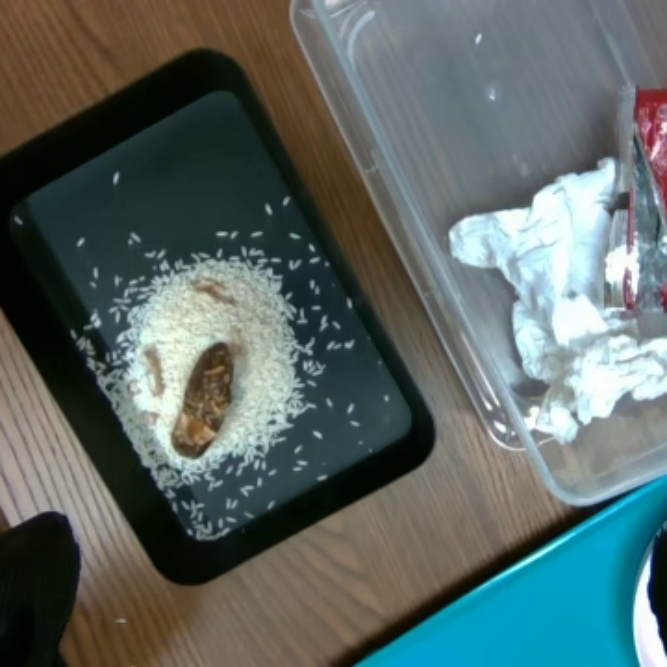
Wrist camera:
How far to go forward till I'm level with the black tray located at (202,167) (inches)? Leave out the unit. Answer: 12.1
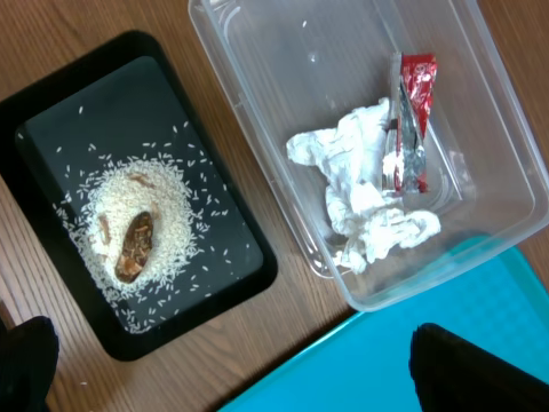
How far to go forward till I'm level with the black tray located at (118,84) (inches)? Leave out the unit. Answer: 12.3
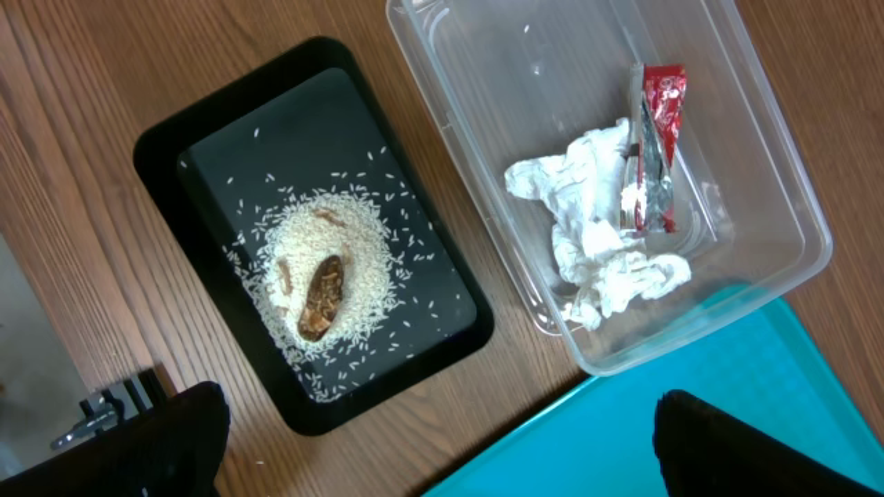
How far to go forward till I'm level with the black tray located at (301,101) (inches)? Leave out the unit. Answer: 12.3
